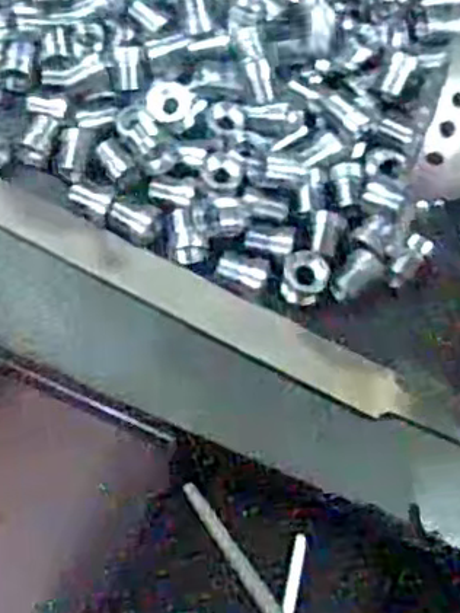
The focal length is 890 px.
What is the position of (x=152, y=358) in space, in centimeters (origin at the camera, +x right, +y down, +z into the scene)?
(-4.0, 2.5, 45.6)

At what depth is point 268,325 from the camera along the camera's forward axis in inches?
16.97

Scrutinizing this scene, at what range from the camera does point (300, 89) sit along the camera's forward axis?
45.7 centimetres

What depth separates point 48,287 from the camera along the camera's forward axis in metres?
0.449

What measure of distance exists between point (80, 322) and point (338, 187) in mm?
147

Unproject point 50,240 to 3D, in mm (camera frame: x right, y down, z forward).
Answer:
(-91, -33, 445)

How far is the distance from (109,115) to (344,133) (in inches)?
4.75

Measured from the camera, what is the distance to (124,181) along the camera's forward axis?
44.2cm

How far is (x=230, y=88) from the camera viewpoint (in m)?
0.457

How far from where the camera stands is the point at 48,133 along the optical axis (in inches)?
17.54

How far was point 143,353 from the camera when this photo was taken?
0.457 meters

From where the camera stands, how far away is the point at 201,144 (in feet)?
1.502

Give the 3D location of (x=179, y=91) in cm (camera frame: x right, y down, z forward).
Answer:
(-2.5, -10.9, 44.1)

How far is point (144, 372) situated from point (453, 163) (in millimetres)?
226

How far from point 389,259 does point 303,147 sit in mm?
71

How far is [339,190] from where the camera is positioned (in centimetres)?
45.0

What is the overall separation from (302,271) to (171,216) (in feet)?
0.225

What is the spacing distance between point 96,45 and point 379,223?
178mm
